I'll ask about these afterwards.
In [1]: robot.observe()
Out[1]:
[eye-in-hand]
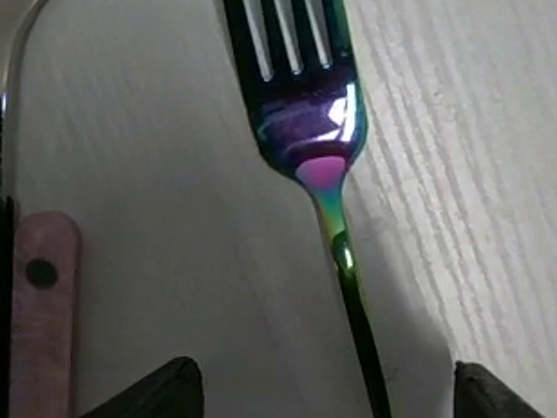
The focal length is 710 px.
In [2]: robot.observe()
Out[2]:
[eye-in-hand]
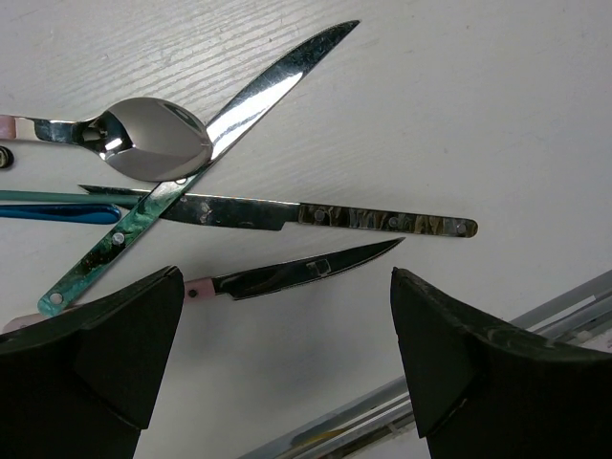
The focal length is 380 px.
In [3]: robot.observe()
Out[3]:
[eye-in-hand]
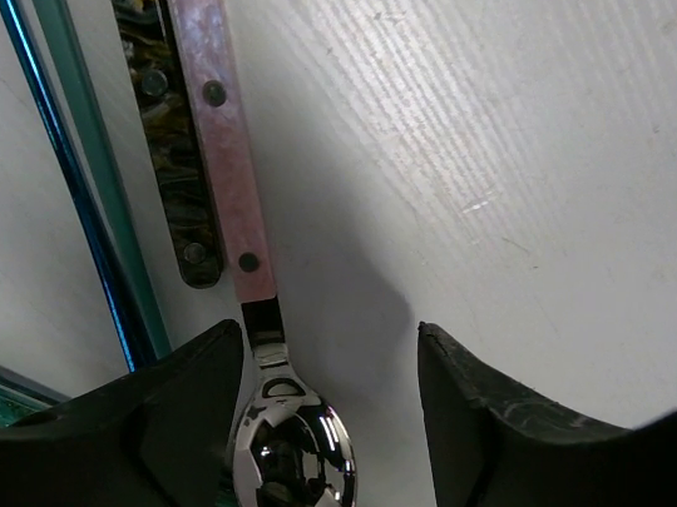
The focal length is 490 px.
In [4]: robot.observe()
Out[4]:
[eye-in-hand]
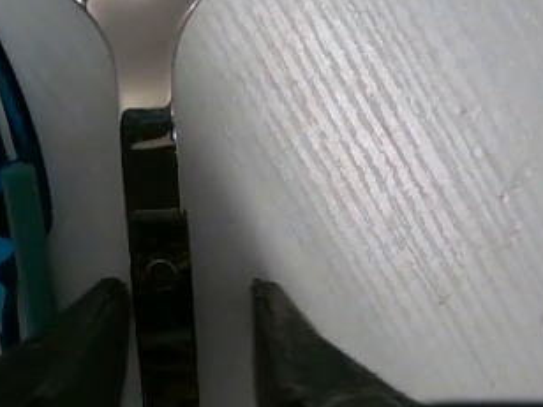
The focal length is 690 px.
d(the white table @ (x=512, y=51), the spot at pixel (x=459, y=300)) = 54 millimetres
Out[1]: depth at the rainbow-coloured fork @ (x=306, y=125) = 146 millimetres
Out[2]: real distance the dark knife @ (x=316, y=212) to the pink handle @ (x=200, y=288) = 81 millimetres
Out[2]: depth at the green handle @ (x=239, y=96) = 205 millimetres
